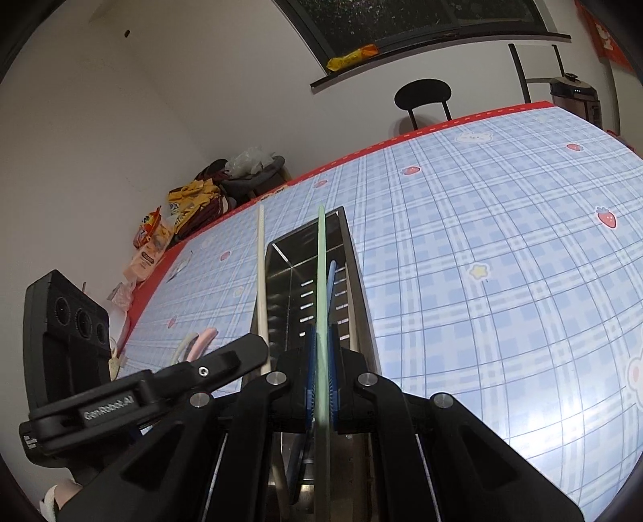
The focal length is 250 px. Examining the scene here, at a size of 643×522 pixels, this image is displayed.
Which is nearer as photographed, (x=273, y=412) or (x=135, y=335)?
(x=273, y=412)

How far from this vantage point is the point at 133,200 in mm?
844

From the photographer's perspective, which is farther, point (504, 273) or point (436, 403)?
point (504, 273)

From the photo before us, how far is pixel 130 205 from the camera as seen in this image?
83.2cm

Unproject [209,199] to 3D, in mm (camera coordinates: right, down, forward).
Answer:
(-455, -279, 928)

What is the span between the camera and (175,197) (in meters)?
1.016

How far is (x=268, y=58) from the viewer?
0.862 metres

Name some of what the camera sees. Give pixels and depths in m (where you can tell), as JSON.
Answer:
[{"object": "black chair", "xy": [422, 94], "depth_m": 0.747}, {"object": "steel rectangular utensil holder", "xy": [358, 281], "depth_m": 0.171}, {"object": "green chopstick", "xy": [322, 273]}, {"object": "cooker", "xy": [575, 96]}]

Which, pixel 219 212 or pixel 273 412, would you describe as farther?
pixel 219 212

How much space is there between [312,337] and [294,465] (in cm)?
10.8

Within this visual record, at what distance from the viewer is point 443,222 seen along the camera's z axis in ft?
0.730

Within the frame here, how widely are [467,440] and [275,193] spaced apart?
580 mm

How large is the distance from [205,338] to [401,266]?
242 mm

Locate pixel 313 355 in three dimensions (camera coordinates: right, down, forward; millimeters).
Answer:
(-3, 37, 98)

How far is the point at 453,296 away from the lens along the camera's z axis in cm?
16.6

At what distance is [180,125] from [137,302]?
3.669 ft

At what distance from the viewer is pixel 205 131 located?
3.796ft

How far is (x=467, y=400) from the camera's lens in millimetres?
112
